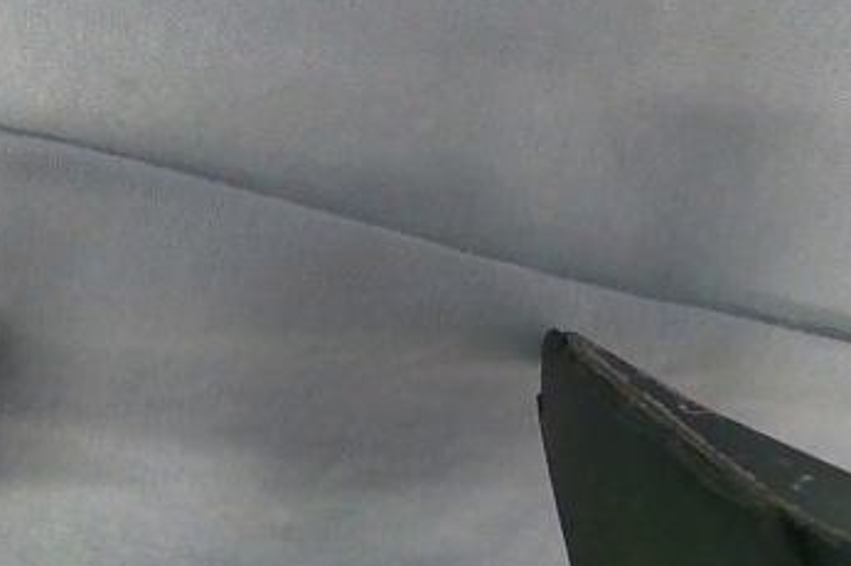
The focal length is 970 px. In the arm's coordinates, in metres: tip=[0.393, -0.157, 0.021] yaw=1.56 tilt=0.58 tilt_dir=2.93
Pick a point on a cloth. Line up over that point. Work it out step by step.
Cloth: pixel (682, 55)
Where the gripper would land: (257, 327)
Error right in the image ≈ 0.065 m
Error up in the image ≈ 0.044 m
Image right, in the arm's axes = (cos(yaw), sin(yaw)) = (cos(1.56), sin(1.56)) = (0.011, 1.000)
Image up, in the arm's axes = (-sin(yaw), cos(yaw)) = (-1.000, 0.011)
Move = error right × image right + error up × image up = 0.065 × (0.011, 1.000) + 0.044 × (-1.000, 0.011) = (-0.043, 0.065) m
Target = tip + move = (0.393, -0.157) + (-0.043, 0.065) = (0.350, -0.092) m
Distance to move = √((-0.043)² + 0.065²) = 0.078 m
Lined up before the move (within 0.02 m)? 0.078 ≥ 0.02, so no
